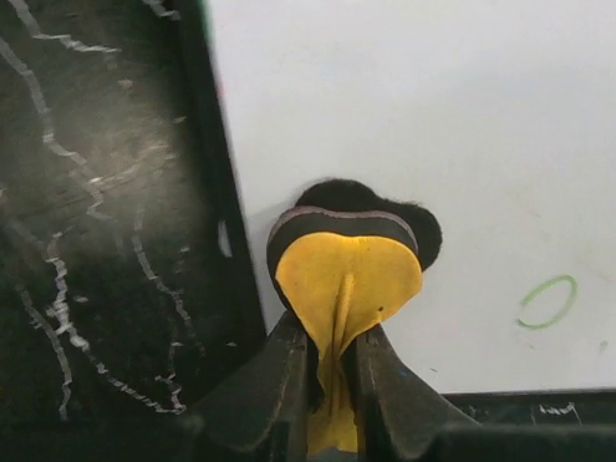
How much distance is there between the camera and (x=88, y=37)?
0.525ft

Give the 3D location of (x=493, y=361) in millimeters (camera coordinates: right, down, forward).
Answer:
(55, 39, 155)

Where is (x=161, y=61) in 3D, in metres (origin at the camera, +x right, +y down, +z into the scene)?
(-0.043, -0.050, 0.165)

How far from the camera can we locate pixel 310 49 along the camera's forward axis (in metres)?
0.111

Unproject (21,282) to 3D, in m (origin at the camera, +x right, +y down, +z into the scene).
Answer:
(-0.080, 0.015, 0.155)

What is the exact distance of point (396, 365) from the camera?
3.99 inches

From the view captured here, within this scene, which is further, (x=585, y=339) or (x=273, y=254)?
(x=585, y=339)

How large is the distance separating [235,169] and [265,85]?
21 mm

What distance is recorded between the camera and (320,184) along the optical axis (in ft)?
0.418

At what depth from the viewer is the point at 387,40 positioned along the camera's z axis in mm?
109

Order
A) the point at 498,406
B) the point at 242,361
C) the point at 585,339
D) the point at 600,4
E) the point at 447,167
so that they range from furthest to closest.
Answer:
the point at 498,406 > the point at 242,361 > the point at 585,339 > the point at 447,167 > the point at 600,4

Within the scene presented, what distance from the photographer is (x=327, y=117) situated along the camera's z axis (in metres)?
0.119

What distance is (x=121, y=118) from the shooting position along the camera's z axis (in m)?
0.162

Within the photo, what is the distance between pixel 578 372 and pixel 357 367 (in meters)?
0.090

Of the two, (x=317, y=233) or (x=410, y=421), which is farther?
(x=317, y=233)

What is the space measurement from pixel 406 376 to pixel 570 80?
0.071 meters

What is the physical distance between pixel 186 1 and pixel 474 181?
0.073m

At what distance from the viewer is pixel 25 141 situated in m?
0.156

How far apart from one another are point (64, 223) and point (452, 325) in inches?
4.51

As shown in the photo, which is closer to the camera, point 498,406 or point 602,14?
point 602,14

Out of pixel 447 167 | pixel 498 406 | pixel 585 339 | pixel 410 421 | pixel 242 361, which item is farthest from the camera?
pixel 498 406

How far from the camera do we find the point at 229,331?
0.561ft

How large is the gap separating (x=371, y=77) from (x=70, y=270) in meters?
0.103
